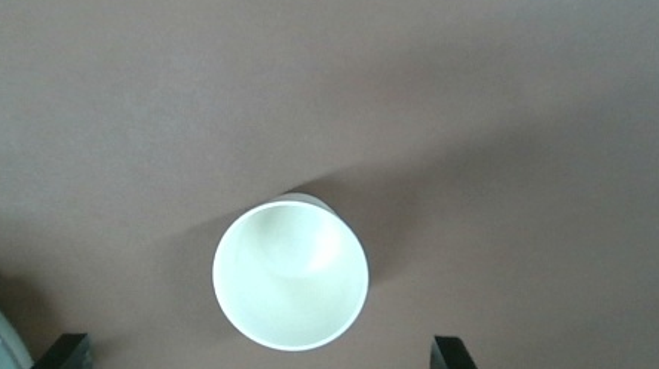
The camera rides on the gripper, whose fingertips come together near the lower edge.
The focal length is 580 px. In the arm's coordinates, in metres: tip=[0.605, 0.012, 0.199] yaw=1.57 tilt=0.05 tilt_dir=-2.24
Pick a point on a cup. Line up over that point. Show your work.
Cup: at (290, 266)
Spot straight below the gripper: (292, 231)
Offset right in the image ≈ -0.002 m
Offset up in the image ≈ -0.023 m
Image right, in the arm's axes = (cos(yaw), sin(yaw)) = (cos(1.57), sin(1.57)) = (0.001, 1.000)
Image up, in the arm's axes = (-sin(yaw), cos(yaw)) = (-1.000, 0.001)
Move = offset right · image right + offset up · image up = -0.002 · (0.001, 1.000) + (-0.023) · (-1.000, 0.001) = (0.023, -0.002) m
New position = tip + move = (0.605, 0.012) + (0.023, -0.002) = (0.628, 0.010) m
Length of the move = √(0.023² + (-0.002)²) = 0.023 m
Lined up to begin with (within 0.02 m)? 0.023 ≥ 0.02, so no
